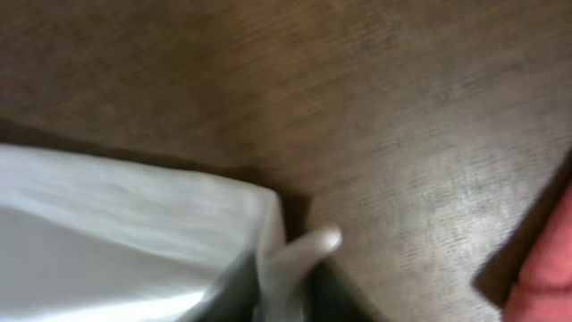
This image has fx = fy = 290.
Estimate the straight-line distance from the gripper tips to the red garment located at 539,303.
Looks like 8.1 centimeters.
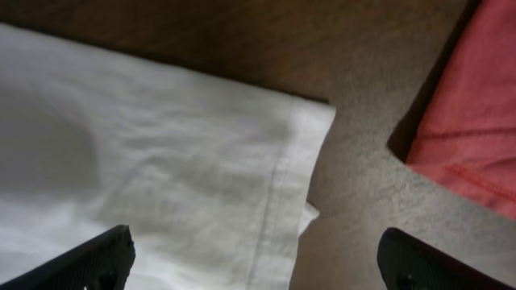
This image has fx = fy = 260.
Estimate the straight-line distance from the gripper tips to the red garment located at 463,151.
Looks like 11.5 centimeters.
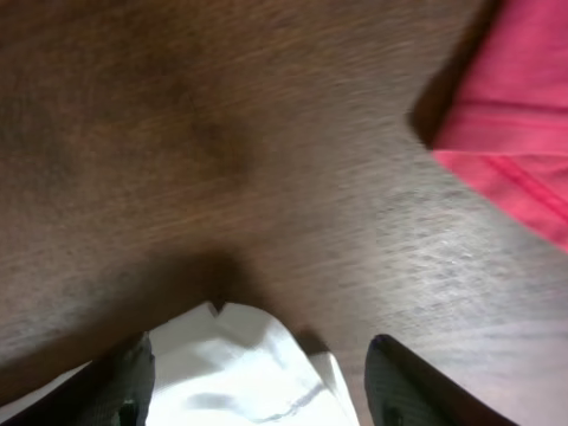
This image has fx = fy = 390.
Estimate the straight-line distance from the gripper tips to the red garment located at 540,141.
Looks like 10.9 centimeters.
